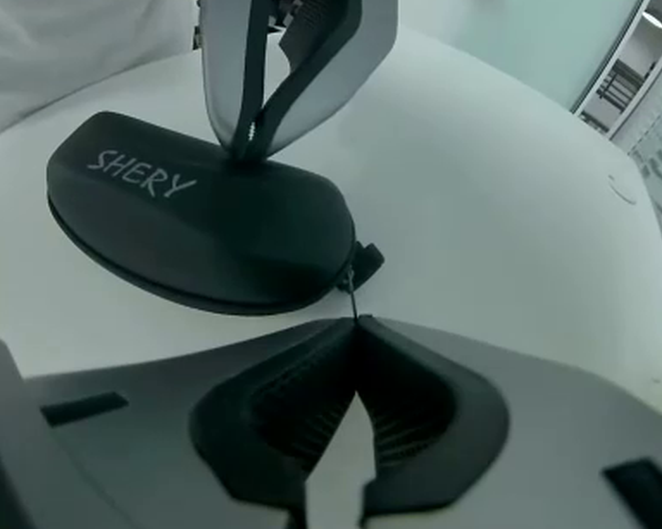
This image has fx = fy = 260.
distance the point at (543,57) and the point at (304,250)
[cm]
Answer:
169.9 cm.
Does the point at (459,26) appear deeper in the image than the point at (264,199)? (yes/no)
Answer:
Yes.
Which one is closer up, the point at (233,336) or the point at (414,66)?
Answer:
The point at (233,336).
Distance from the point at (233,336) to the point at (311,24)? [cm]
Answer:
15.5 cm.
What depth does the camera see the point at (543,57) at? [cm]
Answer:
82.2 cm.
Let me check the distance from the point at (414,66) to the point at (264,199). [cm]
Answer:
36.3 cm.
